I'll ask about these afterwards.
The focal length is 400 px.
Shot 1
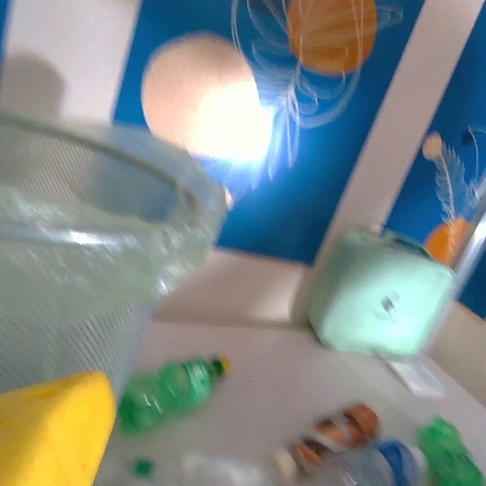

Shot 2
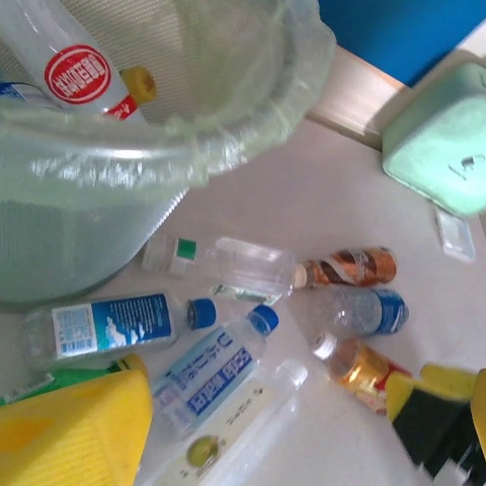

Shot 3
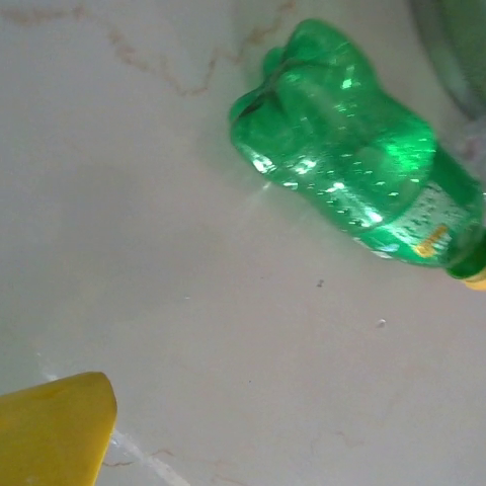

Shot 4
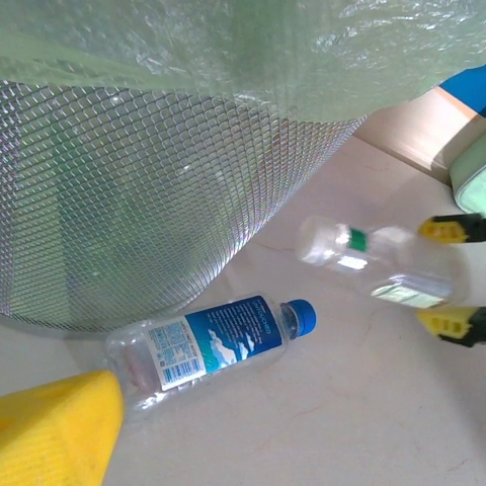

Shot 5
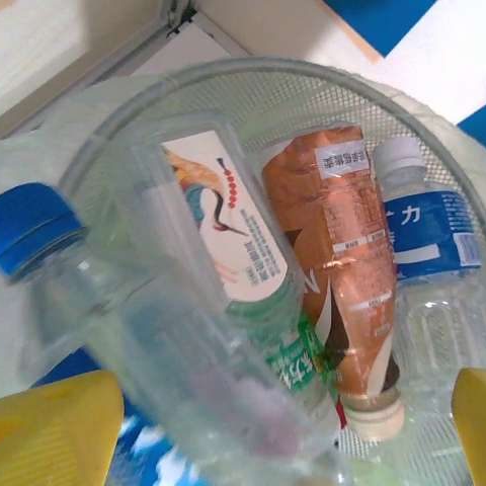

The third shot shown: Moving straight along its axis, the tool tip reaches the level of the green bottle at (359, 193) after 77 millimetres.
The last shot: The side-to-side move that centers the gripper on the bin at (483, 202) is 128 millimetres to the right.
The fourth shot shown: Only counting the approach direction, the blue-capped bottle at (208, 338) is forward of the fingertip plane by 133 millimetres.
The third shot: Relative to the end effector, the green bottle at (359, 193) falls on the right.
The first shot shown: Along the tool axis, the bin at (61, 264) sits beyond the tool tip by 97 millimetres.
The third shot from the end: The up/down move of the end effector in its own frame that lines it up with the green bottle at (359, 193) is 23 millimetres up.
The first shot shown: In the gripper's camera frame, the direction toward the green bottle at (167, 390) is down.
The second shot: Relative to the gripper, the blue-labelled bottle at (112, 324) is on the left.
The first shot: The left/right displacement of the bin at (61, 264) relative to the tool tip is 119 millimetres to the left.
